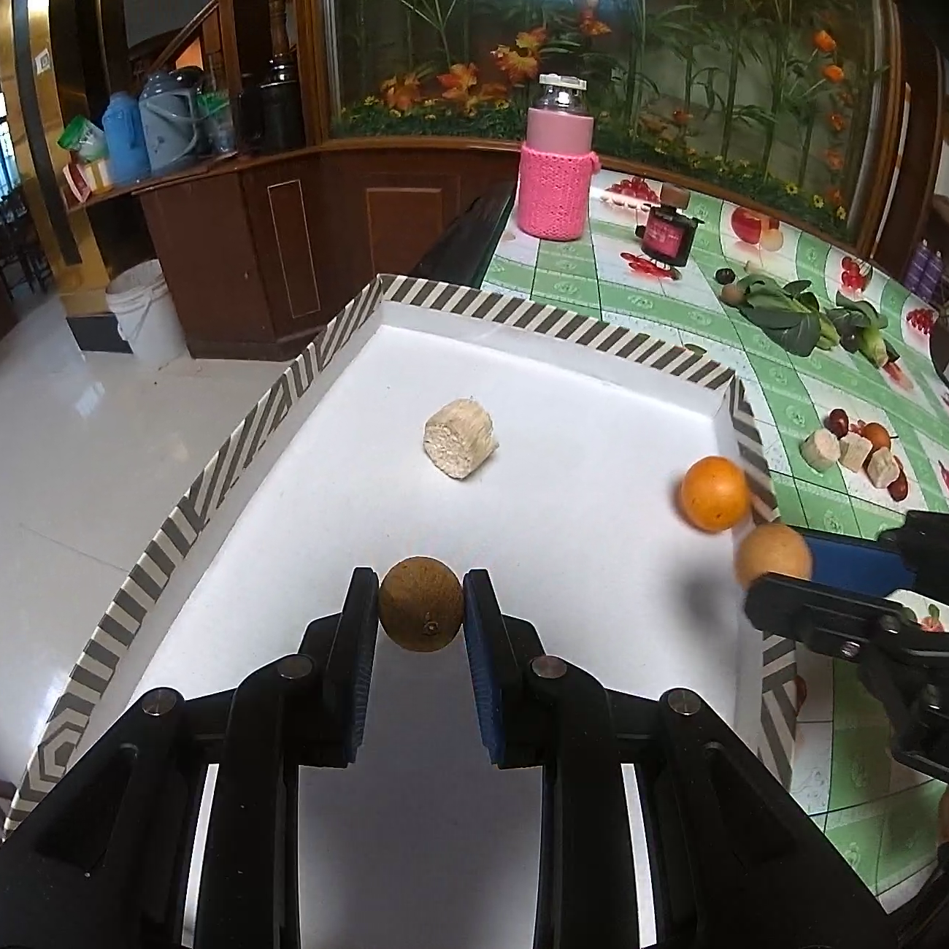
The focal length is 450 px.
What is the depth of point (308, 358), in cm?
20.1
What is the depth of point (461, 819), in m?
0.113
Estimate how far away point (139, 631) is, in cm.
13.0
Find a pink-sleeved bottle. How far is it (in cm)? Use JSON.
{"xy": [552, 165], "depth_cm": 35.5}
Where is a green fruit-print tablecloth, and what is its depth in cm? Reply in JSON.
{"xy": [642, 293], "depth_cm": 35.2}
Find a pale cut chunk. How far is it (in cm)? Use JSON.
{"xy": [461, 439], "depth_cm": 18.4}
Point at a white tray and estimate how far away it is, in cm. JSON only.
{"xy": [569, 380], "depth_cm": 25.1}
